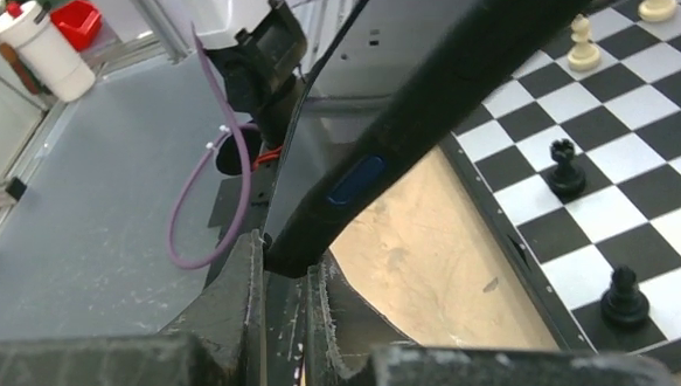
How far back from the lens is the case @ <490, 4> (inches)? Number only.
2.7
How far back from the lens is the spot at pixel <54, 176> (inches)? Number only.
28.1
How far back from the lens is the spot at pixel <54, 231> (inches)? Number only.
24.4
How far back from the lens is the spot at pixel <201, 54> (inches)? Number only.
18.4
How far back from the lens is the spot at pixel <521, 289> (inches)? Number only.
14.3
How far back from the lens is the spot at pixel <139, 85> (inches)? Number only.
31.3
